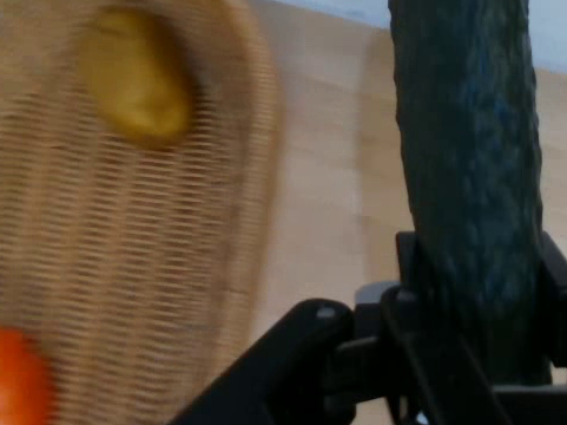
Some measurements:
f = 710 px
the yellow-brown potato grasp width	2.3 inches
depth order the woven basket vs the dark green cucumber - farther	the woven basket
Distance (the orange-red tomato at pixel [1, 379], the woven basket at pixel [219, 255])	5.1 inches
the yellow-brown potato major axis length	3.4 inches
